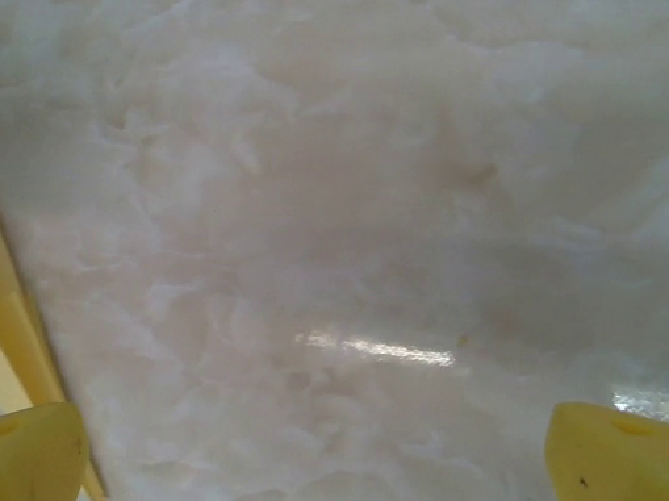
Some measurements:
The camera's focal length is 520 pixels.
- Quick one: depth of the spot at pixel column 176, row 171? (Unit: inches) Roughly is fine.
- 8 in
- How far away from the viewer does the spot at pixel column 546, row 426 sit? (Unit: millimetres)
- 156 mm
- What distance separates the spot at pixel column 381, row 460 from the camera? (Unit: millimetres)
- 166 mm
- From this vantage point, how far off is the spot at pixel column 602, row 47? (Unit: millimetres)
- 168 mm
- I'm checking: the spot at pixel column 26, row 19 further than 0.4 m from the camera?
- no
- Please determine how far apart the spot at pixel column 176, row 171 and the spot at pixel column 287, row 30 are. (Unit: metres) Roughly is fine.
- 0.07 m
